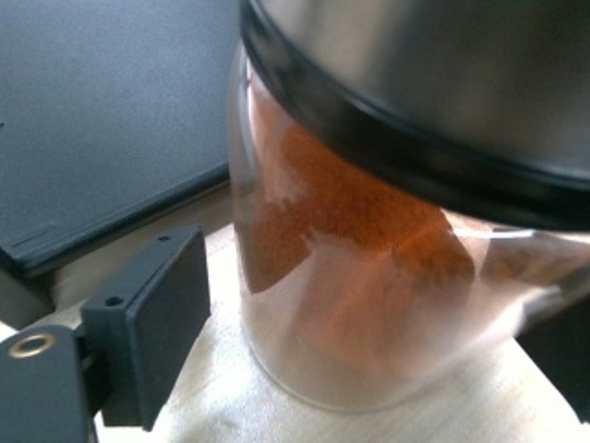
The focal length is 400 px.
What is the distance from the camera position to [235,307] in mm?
85

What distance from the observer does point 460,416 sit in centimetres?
7.8

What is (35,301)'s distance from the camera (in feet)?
0.251

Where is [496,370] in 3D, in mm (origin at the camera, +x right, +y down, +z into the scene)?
(43, 32, 84)

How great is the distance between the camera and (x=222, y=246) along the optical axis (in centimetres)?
9.4

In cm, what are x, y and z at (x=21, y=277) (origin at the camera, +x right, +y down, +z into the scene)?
(-4.7, 1.0, 7.1)

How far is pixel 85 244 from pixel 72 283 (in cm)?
1.2

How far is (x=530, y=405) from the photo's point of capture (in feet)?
0.263

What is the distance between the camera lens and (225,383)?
7.8 cm

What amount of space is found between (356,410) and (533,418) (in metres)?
0.037

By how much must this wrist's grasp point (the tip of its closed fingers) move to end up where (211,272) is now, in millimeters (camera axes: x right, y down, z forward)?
(-33, 3, -25)

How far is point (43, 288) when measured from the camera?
3.13 inches

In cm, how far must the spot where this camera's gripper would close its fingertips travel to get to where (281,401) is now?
4.8

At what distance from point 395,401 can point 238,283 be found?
0.040 metres

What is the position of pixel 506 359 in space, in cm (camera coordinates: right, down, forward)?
(4.6, 3.0, 8.5)

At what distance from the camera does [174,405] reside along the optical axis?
0.075 metres

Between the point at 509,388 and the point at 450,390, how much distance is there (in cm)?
1.3

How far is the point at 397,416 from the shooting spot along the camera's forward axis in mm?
77

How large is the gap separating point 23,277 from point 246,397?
0.149 feet

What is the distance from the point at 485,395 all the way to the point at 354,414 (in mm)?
28
